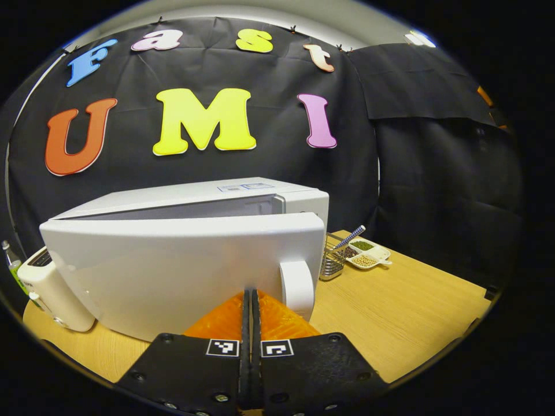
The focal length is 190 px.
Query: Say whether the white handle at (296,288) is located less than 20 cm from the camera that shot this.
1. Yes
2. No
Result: 1
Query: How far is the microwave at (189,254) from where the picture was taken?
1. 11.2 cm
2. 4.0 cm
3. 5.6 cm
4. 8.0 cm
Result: 1
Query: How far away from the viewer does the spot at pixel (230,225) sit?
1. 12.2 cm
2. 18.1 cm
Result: 1
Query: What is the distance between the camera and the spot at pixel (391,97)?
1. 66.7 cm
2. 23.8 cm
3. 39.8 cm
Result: 1
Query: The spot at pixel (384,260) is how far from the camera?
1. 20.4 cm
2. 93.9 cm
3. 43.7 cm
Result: 3
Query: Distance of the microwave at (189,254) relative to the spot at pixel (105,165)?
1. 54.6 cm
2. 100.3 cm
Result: 1
